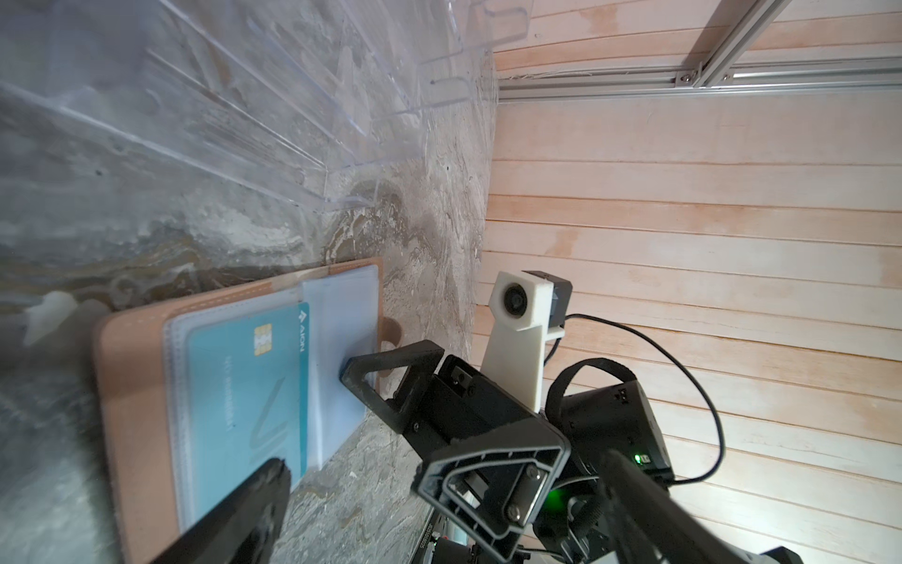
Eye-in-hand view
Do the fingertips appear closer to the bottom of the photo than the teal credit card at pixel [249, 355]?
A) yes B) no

A) yes

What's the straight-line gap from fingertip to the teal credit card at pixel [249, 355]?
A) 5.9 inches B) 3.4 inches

B) 3.4 inches

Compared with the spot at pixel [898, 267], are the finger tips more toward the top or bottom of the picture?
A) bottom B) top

A) bottom

